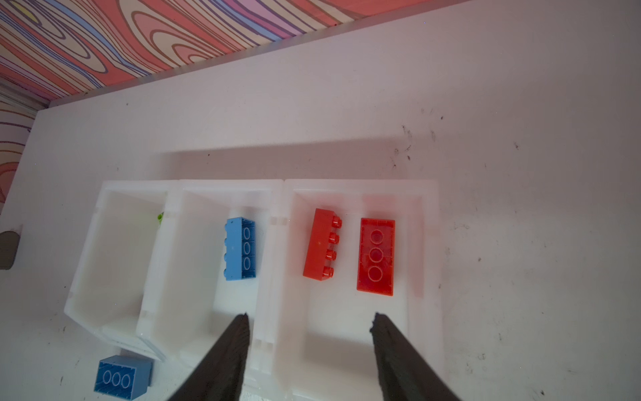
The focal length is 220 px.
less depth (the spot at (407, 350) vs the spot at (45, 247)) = the spot at (407, 350)
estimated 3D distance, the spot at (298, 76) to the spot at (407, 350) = 33.3 centimetres
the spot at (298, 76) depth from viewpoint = 32.5 centimetres
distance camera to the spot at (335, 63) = 31.1 centimetres
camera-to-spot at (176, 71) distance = 43.9 centimetres
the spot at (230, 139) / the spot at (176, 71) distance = 23.1 centimetres
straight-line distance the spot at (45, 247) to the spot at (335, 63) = 58.6 centimetres
